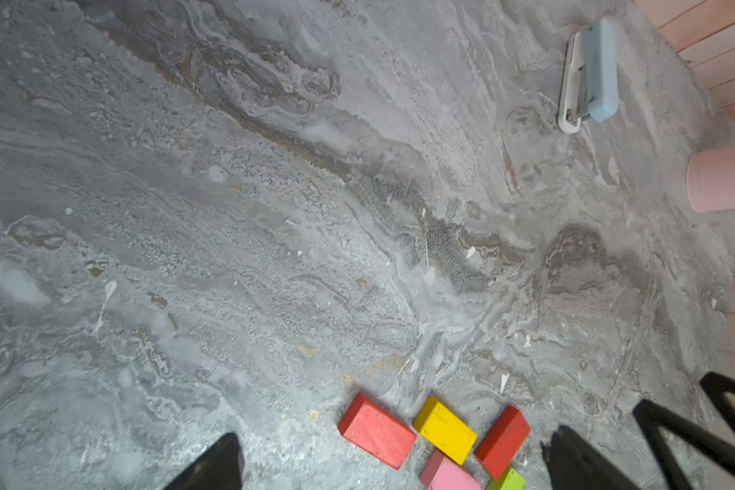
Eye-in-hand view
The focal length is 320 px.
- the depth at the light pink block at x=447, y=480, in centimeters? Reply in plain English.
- The scene depth at the light pink block at x=447, y=480 is 27.7 cm.
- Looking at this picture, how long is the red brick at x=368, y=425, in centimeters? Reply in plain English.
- End to end, the red brick at x=368, y=425 spans about 6.3 cm.
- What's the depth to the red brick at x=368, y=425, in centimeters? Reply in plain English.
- The estimated depth of the red brick at x=368, y=425 from the camera is 24.2 cm.
